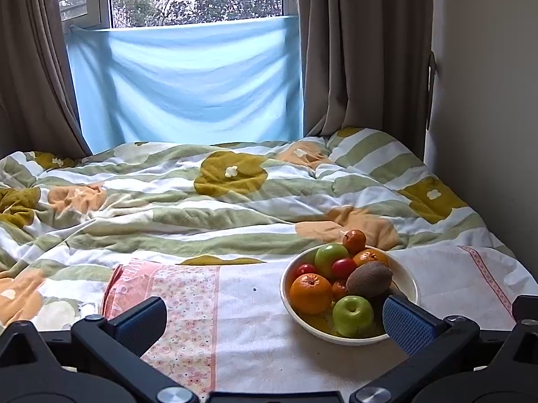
Question: If the camera pans right, does the bowl at pixel x=403, y=281 leave the frame earlier or later than whatever is at the centre right now?
A. earlier B. later
Answer: B

Question: To blur out the kiwi for privacy, which half of the image can stay sharp, left or right?
A. left B. right
Answer: A

